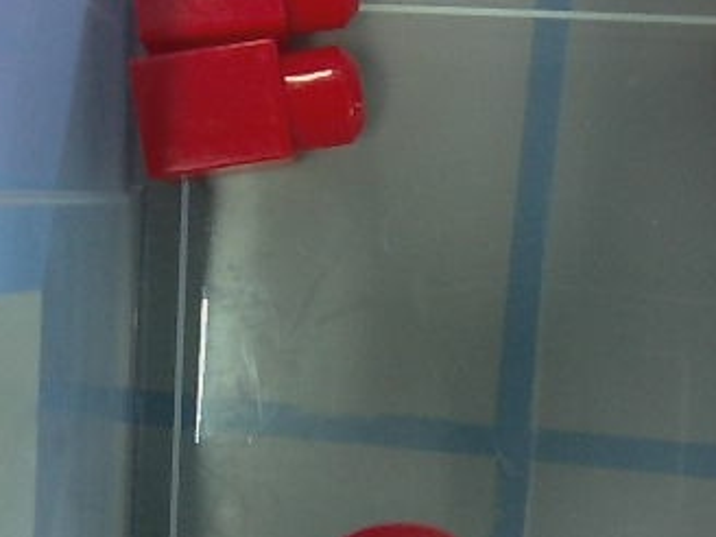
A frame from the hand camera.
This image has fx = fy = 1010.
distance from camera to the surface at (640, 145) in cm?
Its depth is about 28.9 centimeters.
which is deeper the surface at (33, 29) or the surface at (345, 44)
My answer is the surface at (345, 44).
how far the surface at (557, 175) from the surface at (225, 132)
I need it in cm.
That's roughly 9.7 centimeters.
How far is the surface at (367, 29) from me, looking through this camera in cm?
Looks like 28.6 centimeters.
